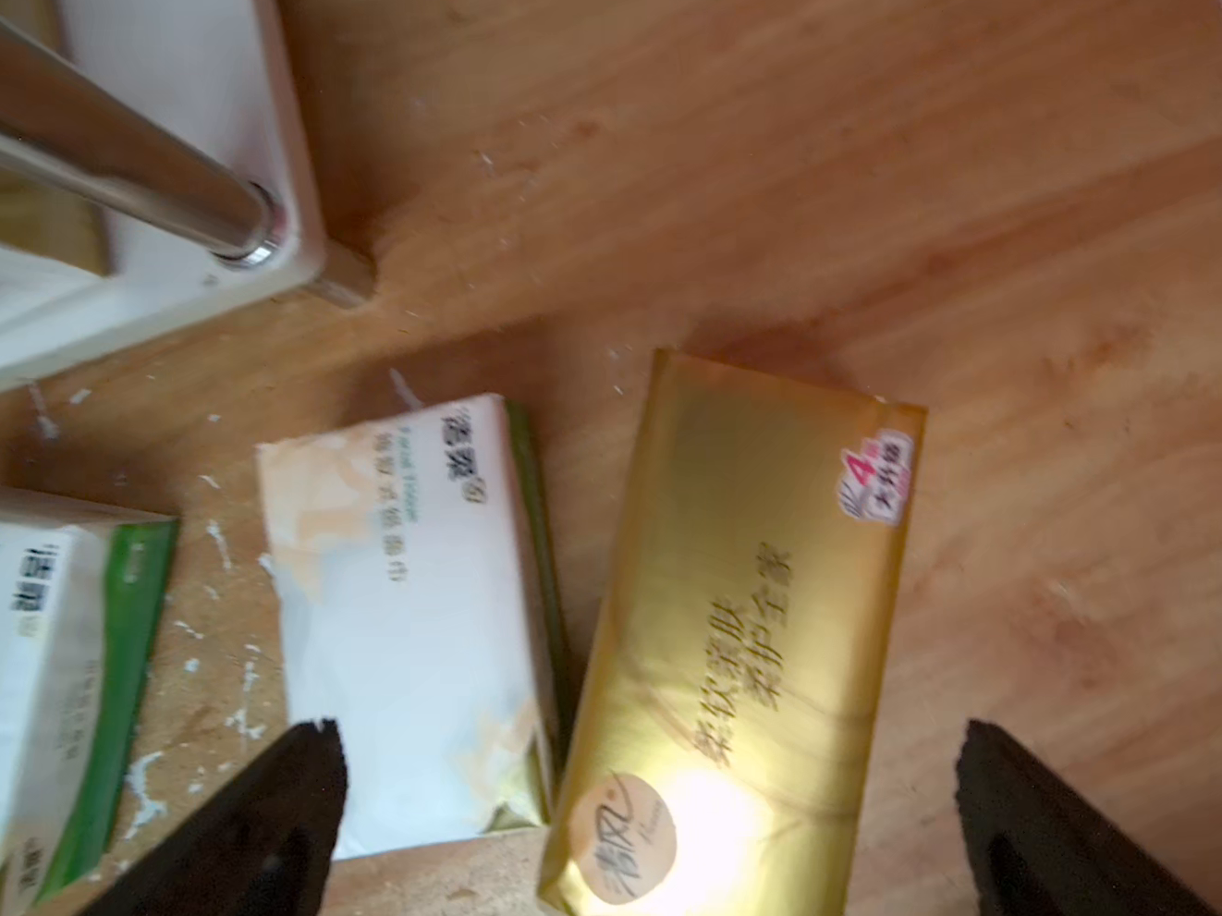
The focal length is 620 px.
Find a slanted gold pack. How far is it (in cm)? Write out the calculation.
Pixel: (716, 771)
Edge pixels: (596, 637), (877, 698)
Span in the image = √((877 - 596)² + (698 - 637)²) = 288 px
Real span ≈ 8.3 cm
Distance from the camera = focal length × real span / span in the image = 620 × 8.3 / 288 = 17.9 cm
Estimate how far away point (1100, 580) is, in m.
0.240
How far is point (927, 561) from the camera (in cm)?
24.6
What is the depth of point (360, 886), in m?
0.254
